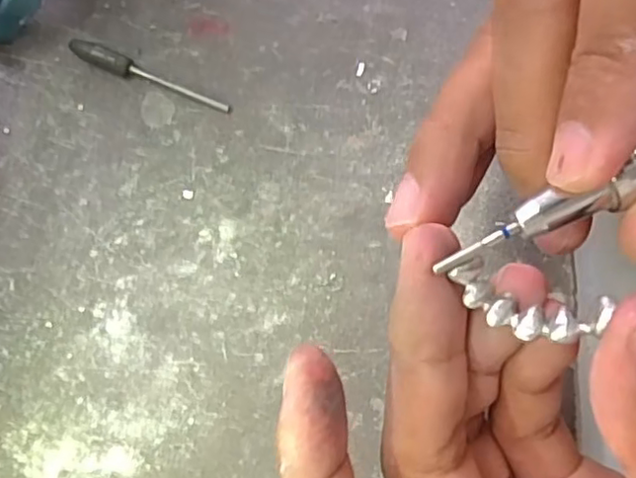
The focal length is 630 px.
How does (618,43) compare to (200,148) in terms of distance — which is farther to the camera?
(200,148)

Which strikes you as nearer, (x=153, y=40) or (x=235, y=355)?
(x=235, y=355)

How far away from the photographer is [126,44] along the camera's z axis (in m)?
0.199

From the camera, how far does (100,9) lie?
0.202 metres

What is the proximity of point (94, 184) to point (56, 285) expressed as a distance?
0.106 ft

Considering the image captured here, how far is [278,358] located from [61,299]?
6.6cm

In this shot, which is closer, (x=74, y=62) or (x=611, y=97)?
(x=611, y=97)

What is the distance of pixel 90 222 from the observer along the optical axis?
18.7 cm

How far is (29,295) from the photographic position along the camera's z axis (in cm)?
18.3

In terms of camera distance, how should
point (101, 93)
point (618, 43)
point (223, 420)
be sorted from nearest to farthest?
point (618, 43)
point (223, 420)
point (101, 93)

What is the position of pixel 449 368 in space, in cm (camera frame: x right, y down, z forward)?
(2.6, 2.6, 12.4)

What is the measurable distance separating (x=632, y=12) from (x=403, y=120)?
0.096 m

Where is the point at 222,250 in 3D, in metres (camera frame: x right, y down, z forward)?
(-0.028, 0.003, 0.184)

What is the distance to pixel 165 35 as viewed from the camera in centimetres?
19.9

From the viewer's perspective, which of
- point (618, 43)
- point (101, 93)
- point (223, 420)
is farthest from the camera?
point (101, 93)

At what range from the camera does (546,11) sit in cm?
11.2

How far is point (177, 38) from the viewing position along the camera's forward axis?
19.9cm

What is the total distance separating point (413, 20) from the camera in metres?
0.199

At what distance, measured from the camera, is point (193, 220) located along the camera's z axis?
18.6cm

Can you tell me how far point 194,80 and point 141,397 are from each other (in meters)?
0.097

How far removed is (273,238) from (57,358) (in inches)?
2.77

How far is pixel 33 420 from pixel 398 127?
135 millimetres

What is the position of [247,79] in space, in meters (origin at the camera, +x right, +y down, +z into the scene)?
(-0.022, -0.050, 0.196)
